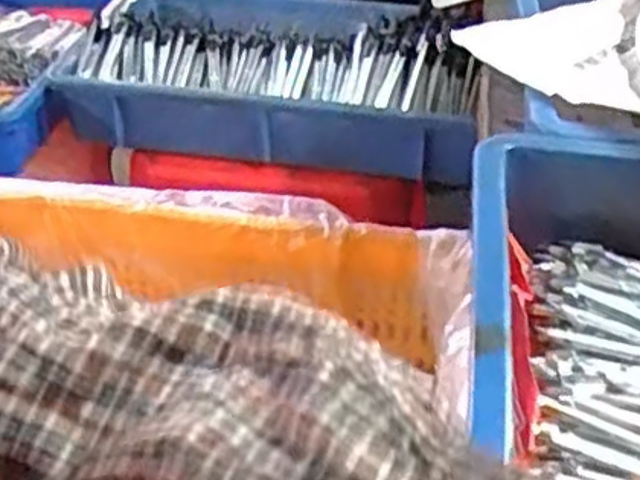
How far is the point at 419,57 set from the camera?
0.861 meters

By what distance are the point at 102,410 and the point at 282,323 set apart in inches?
2.03

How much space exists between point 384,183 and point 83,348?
0.670 meters

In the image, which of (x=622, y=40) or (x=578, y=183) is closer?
(x=578, y=183)

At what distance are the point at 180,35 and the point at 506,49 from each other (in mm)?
471

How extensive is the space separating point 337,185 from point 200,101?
15.5 centimetres

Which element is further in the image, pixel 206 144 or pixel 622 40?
pixel 206 144

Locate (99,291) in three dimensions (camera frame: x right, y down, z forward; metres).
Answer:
(-0.065, 0.015, 0.277)

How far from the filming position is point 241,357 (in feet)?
0.801

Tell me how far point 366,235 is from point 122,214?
0.197 meters

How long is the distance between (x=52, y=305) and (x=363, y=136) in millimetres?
627

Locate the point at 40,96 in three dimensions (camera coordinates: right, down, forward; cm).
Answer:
(-27.3, -14.0, 90.5)

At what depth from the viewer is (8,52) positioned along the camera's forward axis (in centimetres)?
103.3

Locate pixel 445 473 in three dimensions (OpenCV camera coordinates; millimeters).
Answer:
(28, 52, 212)

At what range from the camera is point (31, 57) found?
40.14 inches

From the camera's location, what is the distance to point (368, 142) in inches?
34.25

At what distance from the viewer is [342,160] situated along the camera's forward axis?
884 millimetres

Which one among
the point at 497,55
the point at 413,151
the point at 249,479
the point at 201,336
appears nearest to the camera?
the point at 249,479

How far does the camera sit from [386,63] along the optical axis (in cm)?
87.6

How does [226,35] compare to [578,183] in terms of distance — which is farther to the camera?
[226,35]

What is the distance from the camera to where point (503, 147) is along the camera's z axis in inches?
17.77

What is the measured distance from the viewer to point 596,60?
0.538 metres

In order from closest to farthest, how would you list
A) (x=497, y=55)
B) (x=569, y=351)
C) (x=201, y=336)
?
1. (x=201, y=336)
2. (x=569, y=351)
3. (x=497, y=55)
